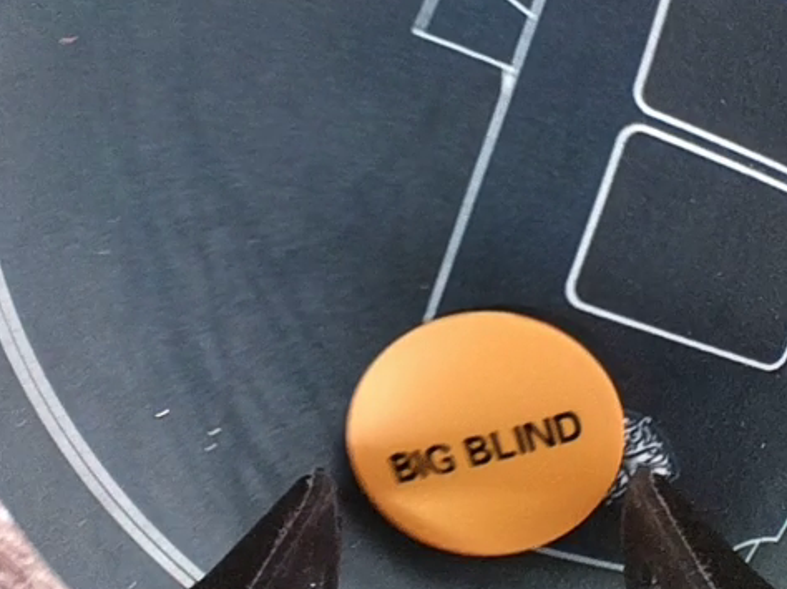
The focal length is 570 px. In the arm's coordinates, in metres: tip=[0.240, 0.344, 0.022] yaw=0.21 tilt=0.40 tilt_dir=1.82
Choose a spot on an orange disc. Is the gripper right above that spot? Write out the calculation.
Orange disc: pixel (485, 418)
Where the gripper would land: (482, 500)
Offset right in the picture ≈ 0.000 m
Offset up in the picture ≈ 0.016 m
Picture right, in the arm's axes = (cos(yaw), sin(yaw)) = (cos(0.21), sin(0.21)) = (0.978, 0.208)
Picture up, in the arm's axes = (-sin(yaw), cos(yaw)) = (-0.208, 0.978)
Move = offset right × picture right + offset up × picture up = 0.000 × (0.978, 0.208) + 0.016 × (-0.208, 0.978) = (-0.003, 0.016) m
New position = tip + move = (0.240, 0.344) + (-0.003, 0.016) = (0.237, 0.360) m
Length of the move = √((-0.003)² + 0.016²) = 0.016 m
Lined up (within 0.02 m)? 0.016 < 0.02, so yes
